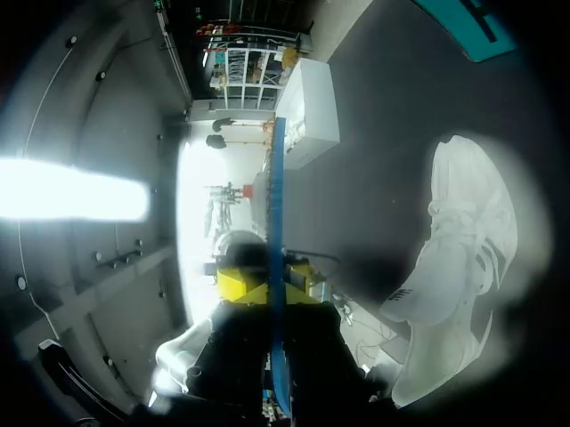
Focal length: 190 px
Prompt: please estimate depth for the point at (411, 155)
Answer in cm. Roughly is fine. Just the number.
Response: 23

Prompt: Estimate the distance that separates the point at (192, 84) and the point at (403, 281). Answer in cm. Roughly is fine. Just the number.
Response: 604

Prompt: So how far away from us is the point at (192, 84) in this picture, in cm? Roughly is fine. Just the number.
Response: 402

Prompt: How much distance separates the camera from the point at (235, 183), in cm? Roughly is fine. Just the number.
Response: 458

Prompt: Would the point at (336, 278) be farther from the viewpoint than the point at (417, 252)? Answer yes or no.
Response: yes

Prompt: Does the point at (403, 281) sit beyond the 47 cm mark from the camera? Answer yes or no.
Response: no

